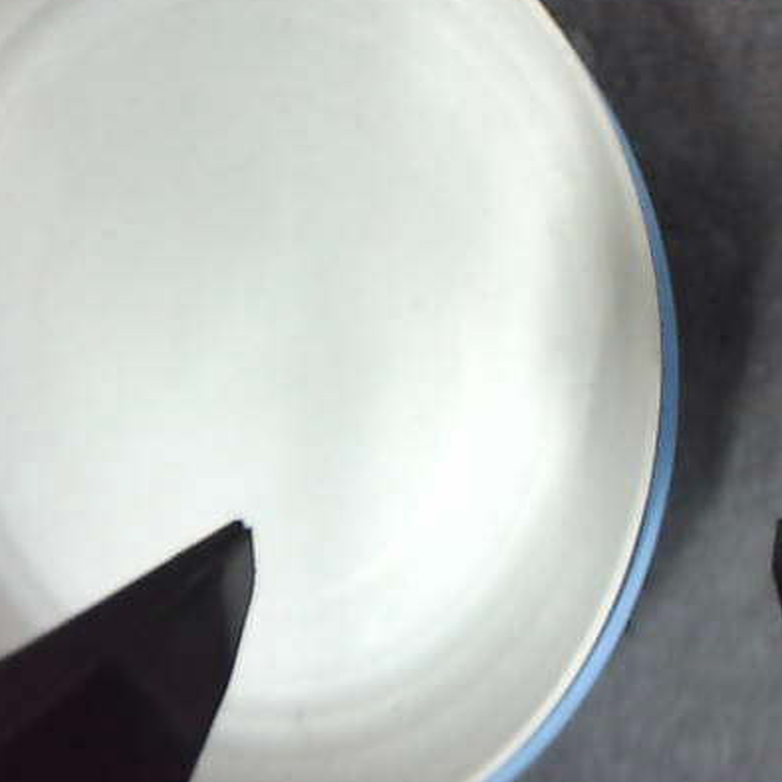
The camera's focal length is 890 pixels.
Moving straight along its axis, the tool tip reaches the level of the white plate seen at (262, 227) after 10.5 centimeters.
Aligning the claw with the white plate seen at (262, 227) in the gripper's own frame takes 6.1 centimeters to the left and 1.8 centimeters up.
